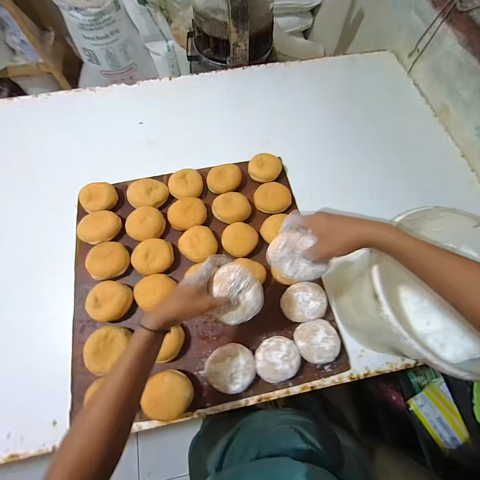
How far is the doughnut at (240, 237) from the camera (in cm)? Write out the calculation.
Edges: (220, 240), (258, 240)
Actual size: about 9.2 cm
Size in pixels = 258 - 220 = 38 px
Focal length: about 250 px
Distance = focal length * actual size / size in pixels = 250 * 9.2 / 38 = 60.5 cm
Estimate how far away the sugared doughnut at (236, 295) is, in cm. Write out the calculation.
Edges: (234, 260), (234, 325)
Actual size: about 10.8 cm
Size in pixels = 325 - 260 = 65 px
Distance = focal length * actual size / size in pixels = 250 * 10.8 / 65 = 41.5 cm
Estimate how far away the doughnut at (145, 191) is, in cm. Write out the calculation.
Edges: (126, 193), (169, 193)
Actual size: about 11.5 cm
Size in pixels = 169 - 126 = 43 px
Distance = focal length * actual size / size in pixels = 250 * 11.5 / 43 = 66.9 cm
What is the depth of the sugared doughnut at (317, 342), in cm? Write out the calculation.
Edges: (294, 341), (341, 341)
Actual size: about 10.0 cm
Size in pixels = 341 - 294 = 47 px
Distance = focal length * actual size / size in pixels = 250 * 10.0 / 47 = 53.2 cm
